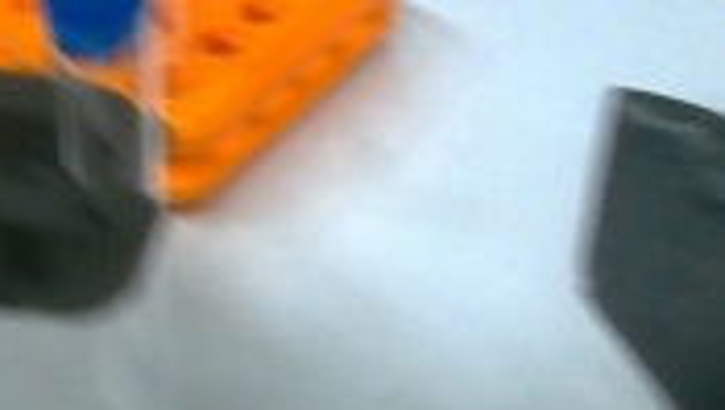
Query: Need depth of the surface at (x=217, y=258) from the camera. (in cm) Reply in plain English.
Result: From where the picture was taken, the surface at (x=217, y=258) is about 29.1 cm away.
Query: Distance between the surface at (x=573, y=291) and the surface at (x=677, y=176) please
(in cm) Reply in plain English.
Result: The distance of the surface at (x=573, y=291) from the surface at (x=677, y=176) is about 21.2 cm.
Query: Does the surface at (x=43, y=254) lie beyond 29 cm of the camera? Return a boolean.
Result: false
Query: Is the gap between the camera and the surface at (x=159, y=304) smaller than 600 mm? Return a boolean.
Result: true
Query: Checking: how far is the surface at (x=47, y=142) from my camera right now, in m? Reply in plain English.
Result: Relative to the camera, the surface at (x=47, y=142) sits at a depth of 0.136 m.
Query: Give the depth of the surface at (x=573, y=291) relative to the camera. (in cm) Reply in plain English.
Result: In this image, the depth of the surface at (x=573, y=291) is roughly 29.1 cm.
